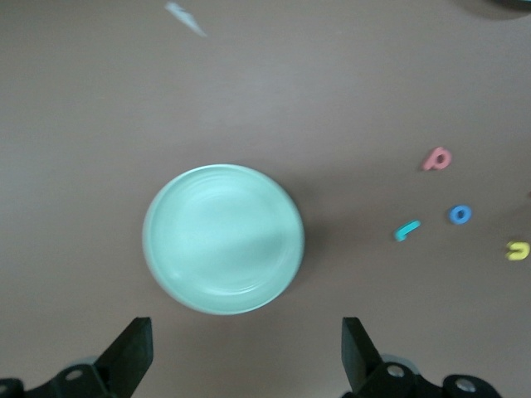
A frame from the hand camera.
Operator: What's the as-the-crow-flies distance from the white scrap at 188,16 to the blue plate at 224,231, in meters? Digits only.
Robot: 0.26
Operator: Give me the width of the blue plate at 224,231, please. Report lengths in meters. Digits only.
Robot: 0.20
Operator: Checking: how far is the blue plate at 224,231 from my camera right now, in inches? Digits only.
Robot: 17
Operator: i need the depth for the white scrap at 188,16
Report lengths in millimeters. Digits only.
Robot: 377
